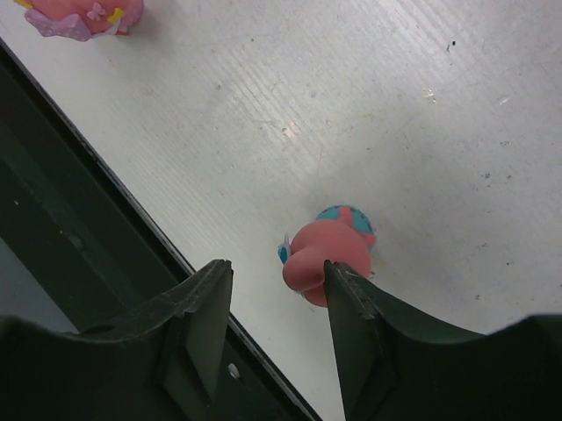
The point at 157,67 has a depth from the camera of 221 millimetres.
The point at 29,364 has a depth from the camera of 38 millimetres.
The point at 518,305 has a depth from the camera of 191 millimetres.
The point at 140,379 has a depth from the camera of 64 millimetres.
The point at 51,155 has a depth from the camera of 269 millimetres.
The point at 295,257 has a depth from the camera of 152 millimetres.
